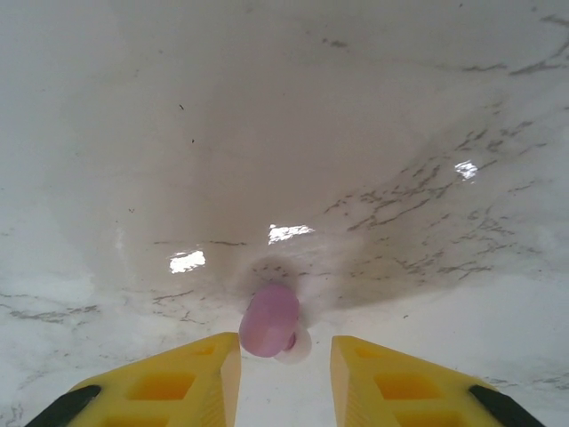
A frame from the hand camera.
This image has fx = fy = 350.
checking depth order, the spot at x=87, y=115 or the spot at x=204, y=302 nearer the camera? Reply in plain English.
Comparing the spot at x=87, y=115 with the spot at x=204, y=302, the nearer to the camera is the spot at x=87, y=115.

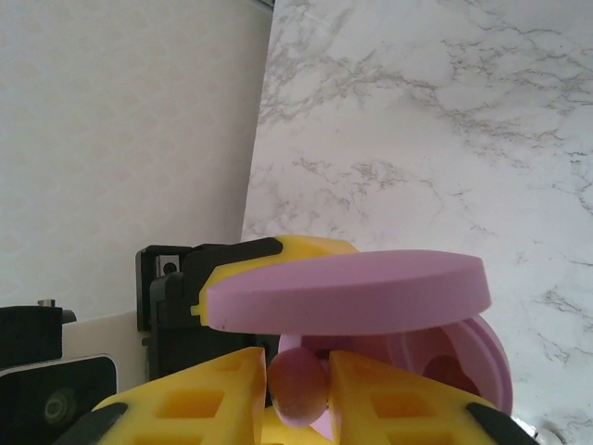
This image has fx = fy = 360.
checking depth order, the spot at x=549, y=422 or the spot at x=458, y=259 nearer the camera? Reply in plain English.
Comparing the spot at x=549, y=422 with the spot at x=458, y=259, the nearer to the camera is the spot at x=458, y=259.

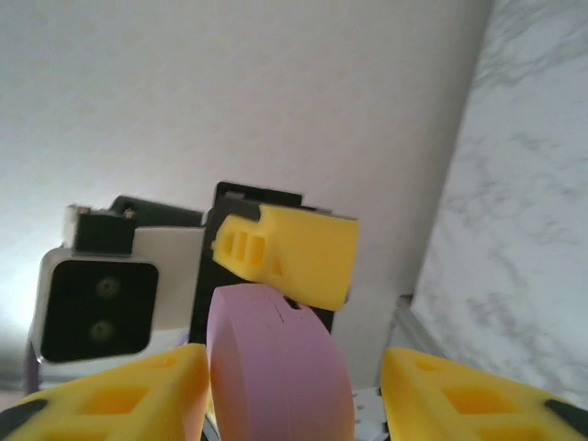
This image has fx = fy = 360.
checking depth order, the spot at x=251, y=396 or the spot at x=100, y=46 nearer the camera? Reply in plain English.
Comparing the spot at x=251, y=396 with the spot at x=100, y=46, the nearer to the camera is the spot at x=251, y=396.

